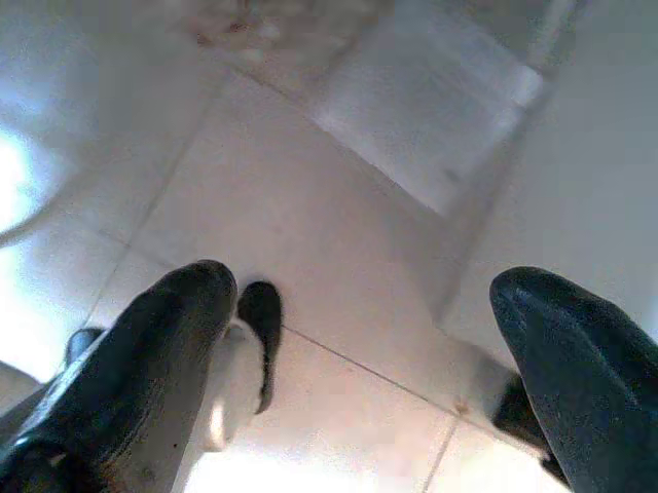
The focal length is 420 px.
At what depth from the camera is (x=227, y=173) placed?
0.664m

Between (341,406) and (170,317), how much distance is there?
639 millimetres

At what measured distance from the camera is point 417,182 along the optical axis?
0.682 meters

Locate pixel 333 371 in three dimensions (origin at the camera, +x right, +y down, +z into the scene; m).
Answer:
(0.005, 0.204, 0.660)

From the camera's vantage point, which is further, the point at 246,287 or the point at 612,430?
the point at 246,287

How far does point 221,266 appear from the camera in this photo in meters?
0.104

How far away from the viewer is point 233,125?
2.196ft

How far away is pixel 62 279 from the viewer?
0.644 meters

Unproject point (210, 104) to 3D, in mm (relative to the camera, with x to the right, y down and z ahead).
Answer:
(-196, -228, 670)

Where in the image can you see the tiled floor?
(339,205)

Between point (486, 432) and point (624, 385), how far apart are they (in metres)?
0.710

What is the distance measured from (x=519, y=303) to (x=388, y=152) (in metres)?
0.618

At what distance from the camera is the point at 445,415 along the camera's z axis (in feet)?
2.202

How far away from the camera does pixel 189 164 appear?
0.662 m

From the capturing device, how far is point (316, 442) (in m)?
0.654

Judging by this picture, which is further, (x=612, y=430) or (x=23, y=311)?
(x=23, y=311)

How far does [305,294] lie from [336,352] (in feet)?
0.348

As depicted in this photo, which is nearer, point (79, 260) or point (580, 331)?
point (580, 331)
